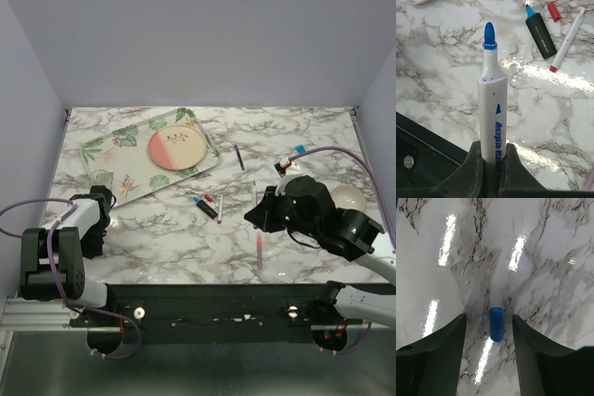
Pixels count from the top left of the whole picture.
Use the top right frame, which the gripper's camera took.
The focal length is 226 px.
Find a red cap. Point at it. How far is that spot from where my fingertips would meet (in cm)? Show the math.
Where the fingertips would meet: pixel (496, 149), depth ~ 14.9 cm
Red cap: pixel (554, 11), depth ~ 35.9 cm
Ahead = object depth - fingertip depth = 35.9 - 14.9 = 21.0 cm
Right of the fingertips ~ 8.3 cm
Down from the fingertips ~ -19.3 cm
Straight-line distance = sqrt(ahead**2 + right**2 + down**2) = sqrt(21.0**2 + 8.3**2 + (-19.3)**2) = 29.7 cm
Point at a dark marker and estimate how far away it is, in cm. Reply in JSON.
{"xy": [540, 32], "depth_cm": 36.3}
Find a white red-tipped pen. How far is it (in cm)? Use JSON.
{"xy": [569, 38], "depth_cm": 34.7}
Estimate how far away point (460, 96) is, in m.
0.448
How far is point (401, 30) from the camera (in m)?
0.527
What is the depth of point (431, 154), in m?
0.478
